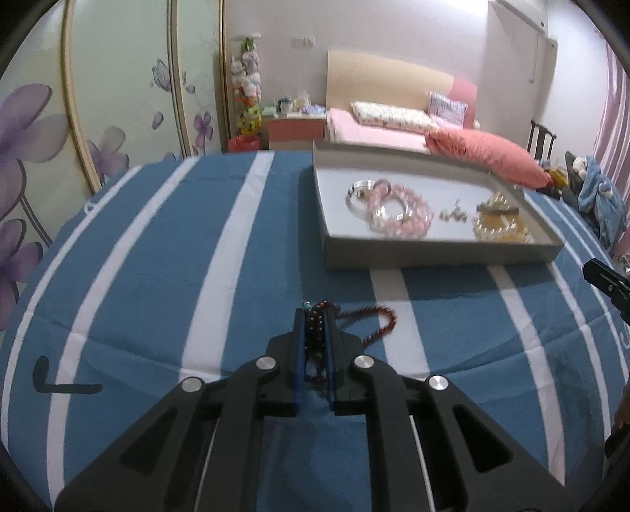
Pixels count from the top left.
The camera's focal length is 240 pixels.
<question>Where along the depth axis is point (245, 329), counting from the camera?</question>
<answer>15.0 centimeters.</answer>
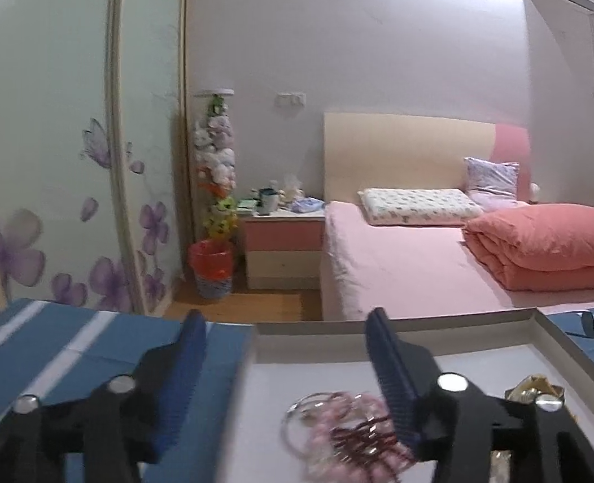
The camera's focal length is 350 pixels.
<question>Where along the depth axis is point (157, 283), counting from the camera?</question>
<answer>170.5 centimeters.</answer>
